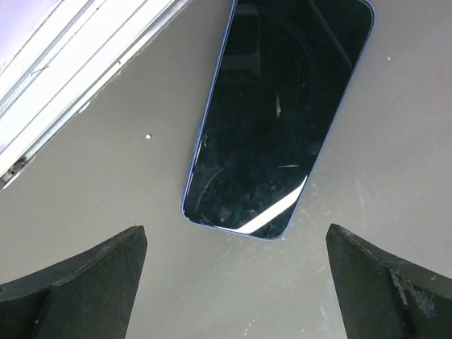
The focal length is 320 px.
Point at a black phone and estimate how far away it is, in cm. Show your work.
Pixel: (283, 72)
Endpoints: (210, 94), (329, 125)
Size in pixels = √((329 − 210)² + (125 − 94)²) = 123 px
True size ≈ 7.0 cm
Distance = focal length × true size / size in pixels = 320 × 7.0 / 123 = 18.2 cm
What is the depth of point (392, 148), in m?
0.191
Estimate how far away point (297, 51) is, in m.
0.162
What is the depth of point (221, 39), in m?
0.163
